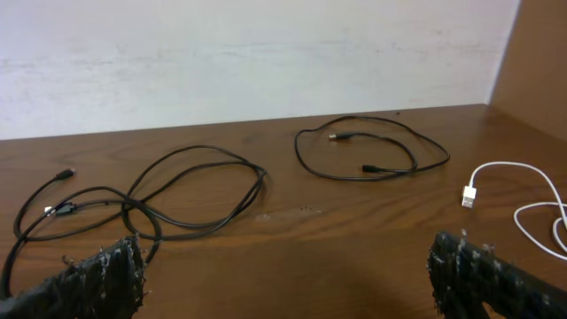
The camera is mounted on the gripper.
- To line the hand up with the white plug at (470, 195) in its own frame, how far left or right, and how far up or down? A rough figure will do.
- 24 cm right / 12 cm down
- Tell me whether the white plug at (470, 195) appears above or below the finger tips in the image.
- above
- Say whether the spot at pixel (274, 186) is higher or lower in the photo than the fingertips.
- higher
